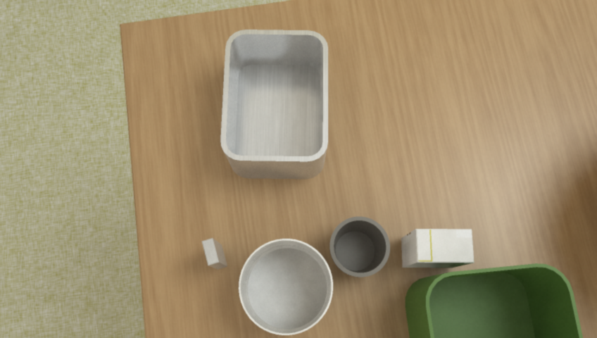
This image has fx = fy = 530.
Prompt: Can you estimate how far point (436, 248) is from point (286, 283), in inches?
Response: ~5.8 inches.

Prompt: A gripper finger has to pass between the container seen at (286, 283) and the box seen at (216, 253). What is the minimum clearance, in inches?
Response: ~0.9 inches.

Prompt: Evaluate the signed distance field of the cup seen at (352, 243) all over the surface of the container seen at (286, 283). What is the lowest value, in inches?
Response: ~0.3 inches.

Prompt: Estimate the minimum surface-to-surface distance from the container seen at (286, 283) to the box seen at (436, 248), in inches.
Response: ~2.9 inches.

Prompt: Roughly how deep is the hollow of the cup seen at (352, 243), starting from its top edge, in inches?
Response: ~1.7 inches.

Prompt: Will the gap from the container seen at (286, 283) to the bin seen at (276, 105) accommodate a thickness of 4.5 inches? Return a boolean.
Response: False

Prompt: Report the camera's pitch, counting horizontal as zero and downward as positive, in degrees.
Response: ~76 deg.

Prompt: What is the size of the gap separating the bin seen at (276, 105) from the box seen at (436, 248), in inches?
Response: ~4.1 inches.

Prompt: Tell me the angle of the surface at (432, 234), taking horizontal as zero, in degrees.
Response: ~0 deg.

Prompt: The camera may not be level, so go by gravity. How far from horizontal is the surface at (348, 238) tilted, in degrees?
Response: ~1 deg.

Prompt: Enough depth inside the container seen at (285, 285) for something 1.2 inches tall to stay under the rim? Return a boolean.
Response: True

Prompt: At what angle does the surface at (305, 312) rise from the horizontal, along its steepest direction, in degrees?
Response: ~0 deg.

